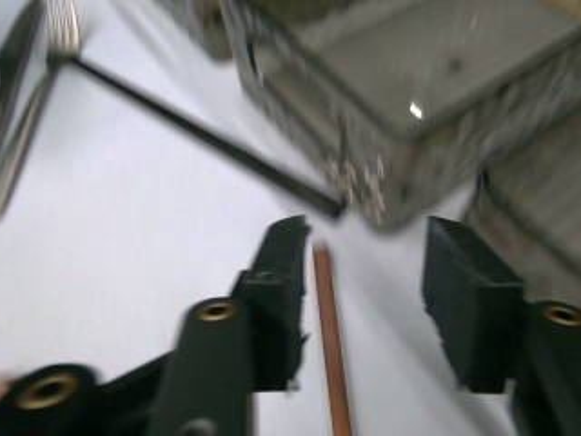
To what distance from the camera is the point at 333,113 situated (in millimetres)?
169

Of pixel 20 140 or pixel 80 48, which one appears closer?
pixel 20 140

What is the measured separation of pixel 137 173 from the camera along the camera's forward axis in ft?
0.790

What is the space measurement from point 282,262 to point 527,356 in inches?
1.85

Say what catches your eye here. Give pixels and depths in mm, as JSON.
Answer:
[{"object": "brown chopstick", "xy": [331, 335], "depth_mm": 176}]

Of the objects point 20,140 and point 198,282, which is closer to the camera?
point 198,282

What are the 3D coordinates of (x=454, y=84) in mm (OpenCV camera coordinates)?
(109, -89, 253)

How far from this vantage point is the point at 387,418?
0.157m

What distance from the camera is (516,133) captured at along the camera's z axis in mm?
199

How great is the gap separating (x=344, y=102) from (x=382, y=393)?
0.120 m

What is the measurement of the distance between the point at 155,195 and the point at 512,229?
185 mm

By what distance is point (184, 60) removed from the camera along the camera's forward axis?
0.294m

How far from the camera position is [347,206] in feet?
0.688

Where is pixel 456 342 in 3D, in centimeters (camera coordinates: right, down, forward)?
(3.4, 2.5, 7.7)

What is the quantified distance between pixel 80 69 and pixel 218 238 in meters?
0.186

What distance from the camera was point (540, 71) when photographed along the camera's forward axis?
0.156 m

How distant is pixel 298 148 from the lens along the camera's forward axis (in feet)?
0.758

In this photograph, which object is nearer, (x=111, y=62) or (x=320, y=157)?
(x=320, y=157)
